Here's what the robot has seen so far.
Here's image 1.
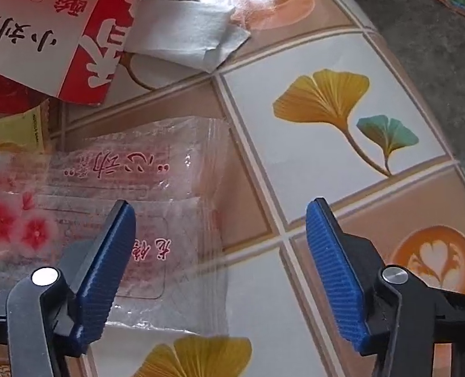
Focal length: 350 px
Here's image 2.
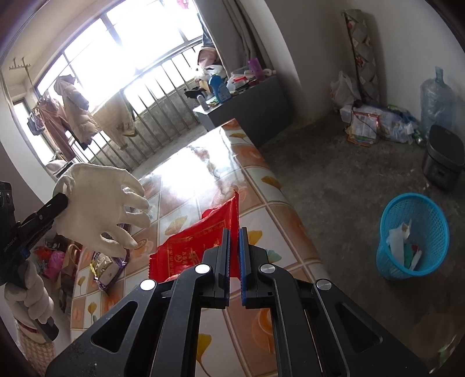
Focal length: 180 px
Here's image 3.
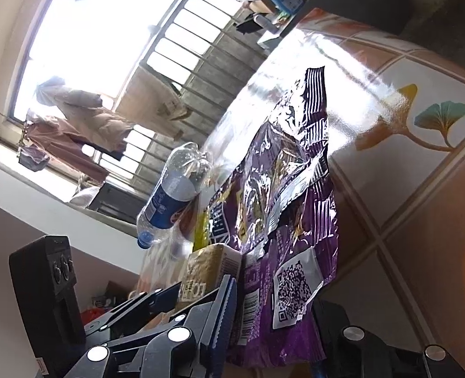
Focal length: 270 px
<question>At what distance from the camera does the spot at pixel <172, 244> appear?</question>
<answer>0.459 meters</answer>
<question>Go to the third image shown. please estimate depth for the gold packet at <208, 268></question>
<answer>0.193 meters</answer>
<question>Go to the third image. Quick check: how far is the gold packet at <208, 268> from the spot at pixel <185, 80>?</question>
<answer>2.377 meters</answer>
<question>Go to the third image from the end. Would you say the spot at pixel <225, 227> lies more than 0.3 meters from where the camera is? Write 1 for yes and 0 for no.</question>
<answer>0</answer>
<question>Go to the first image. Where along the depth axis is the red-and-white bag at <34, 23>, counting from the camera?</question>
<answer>0.172 meters</answer>
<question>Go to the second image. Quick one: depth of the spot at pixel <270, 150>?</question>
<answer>1.135 meters</answer>
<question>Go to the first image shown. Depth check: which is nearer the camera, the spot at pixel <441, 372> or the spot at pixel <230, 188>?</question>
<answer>the spot at pixel <441, 372></answer>
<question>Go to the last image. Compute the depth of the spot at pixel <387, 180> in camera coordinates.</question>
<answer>0.120 meters</answer>
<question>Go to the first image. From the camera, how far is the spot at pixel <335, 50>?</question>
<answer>0.180 meters</answer>
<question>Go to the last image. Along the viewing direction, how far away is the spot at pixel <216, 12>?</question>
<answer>1.968 meters</answer>
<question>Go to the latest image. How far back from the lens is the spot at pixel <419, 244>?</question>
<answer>0.089 meters</answer>
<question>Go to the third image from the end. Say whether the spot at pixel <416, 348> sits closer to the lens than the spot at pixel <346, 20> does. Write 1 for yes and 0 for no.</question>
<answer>1</answer>
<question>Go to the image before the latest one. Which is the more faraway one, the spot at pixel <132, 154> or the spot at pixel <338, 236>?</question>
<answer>the spot at pixel <132, 154></answer>
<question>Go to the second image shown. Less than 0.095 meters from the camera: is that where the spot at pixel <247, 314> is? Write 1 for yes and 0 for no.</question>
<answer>0</answer>
